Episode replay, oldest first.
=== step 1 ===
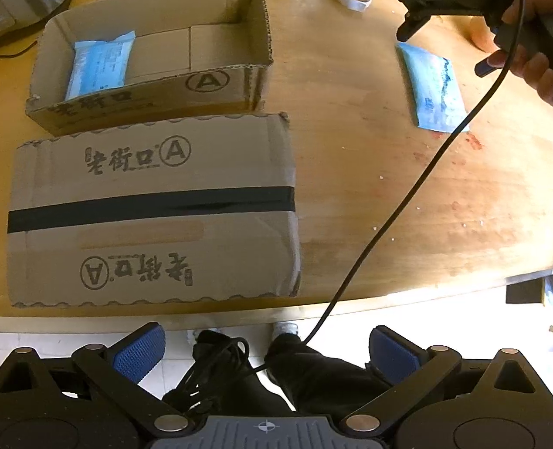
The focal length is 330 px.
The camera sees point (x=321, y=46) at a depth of 34.3 centimetres.
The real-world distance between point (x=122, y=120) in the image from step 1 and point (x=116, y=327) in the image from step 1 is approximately 19.8 centimetres.
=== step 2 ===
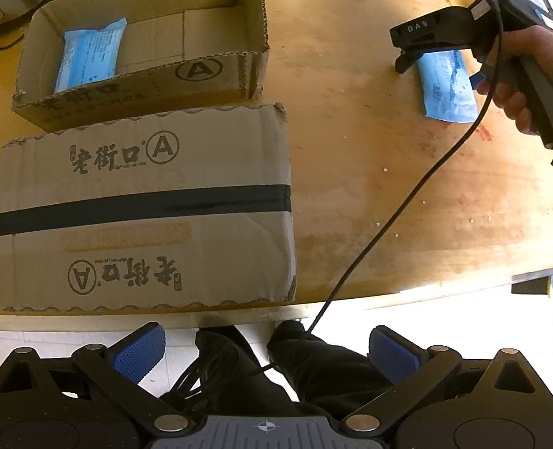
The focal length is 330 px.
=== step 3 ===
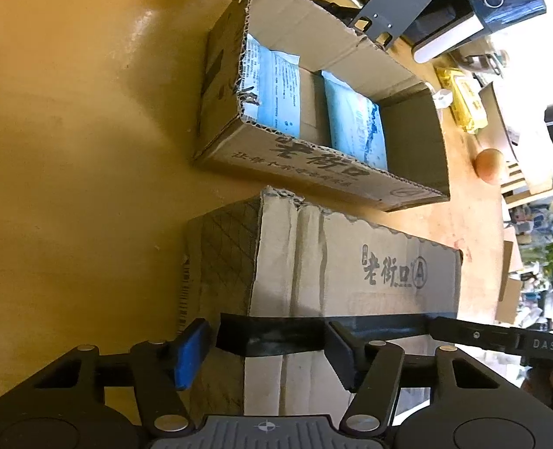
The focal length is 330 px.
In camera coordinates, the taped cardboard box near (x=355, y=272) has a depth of 17.0 centimetres.
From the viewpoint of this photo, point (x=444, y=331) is 21.1 centimetres away.
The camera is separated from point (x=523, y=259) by 151.9 centimetres.
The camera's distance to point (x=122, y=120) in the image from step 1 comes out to 27.7 centimetres.
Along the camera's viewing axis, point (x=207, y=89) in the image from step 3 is 20.8 centimetres out.
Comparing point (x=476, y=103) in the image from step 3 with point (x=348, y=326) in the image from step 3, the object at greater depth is point (x=476, y=103) in the image from step 3.
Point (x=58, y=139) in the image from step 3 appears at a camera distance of 16.3 centimetres.
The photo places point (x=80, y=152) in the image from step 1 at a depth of 20.5 centimetres.
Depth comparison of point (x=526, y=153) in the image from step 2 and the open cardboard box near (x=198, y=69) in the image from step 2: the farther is point (x=526, y=153) in the image from step 2.
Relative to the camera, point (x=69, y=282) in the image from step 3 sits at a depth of 15.8 centimetres.
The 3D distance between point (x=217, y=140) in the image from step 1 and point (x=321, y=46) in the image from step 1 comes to 22.0 centimetres.
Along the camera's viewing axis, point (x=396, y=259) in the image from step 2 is 29.9 centimetres out.
